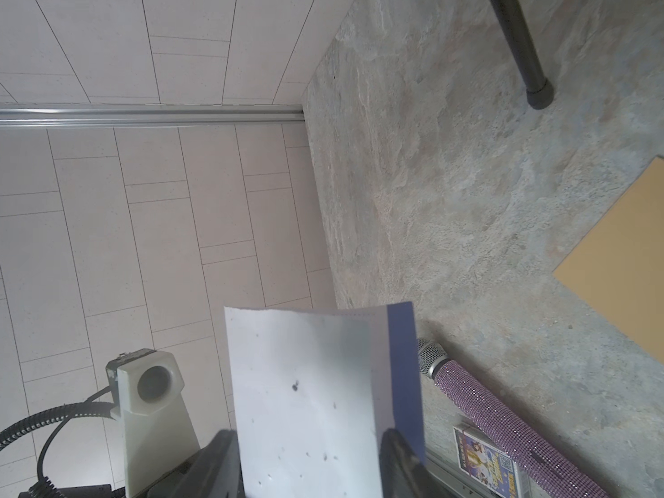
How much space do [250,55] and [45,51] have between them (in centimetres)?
32.7

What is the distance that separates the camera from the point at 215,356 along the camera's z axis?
685 mm

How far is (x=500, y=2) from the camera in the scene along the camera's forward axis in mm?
217

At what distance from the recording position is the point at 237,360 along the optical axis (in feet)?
0.43

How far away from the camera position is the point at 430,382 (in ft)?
1.60

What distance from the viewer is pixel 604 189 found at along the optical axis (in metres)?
0.27

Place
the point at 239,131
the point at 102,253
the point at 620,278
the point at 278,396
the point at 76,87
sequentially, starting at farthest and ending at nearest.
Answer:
the point at 239,131 > the point at 102,253 > the point at 76,87 > the point at 620,278 > the point at 278,396

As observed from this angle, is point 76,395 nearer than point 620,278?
No

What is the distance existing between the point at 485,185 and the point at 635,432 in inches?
9.72

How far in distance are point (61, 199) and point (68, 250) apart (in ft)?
0.33

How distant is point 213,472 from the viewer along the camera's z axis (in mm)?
69

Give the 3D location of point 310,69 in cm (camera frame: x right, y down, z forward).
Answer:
(-5.2, -36.1, 67.7)

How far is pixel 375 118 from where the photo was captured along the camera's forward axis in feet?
1.72

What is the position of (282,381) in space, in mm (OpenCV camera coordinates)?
(-20, 48, 112)

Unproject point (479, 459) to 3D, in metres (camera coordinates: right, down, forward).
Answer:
(0.189, 0.255, 0.394)

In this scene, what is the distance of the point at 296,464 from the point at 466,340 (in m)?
0.36

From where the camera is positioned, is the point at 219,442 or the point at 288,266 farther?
the point at 288,266

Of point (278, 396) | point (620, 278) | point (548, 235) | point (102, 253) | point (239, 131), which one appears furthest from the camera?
point (239, 131)

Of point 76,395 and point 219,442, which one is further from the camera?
point 76,395

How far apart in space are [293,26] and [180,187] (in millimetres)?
392

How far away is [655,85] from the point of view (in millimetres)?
244

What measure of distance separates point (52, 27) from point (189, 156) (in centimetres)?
29.9

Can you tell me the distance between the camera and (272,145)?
0.78 metres
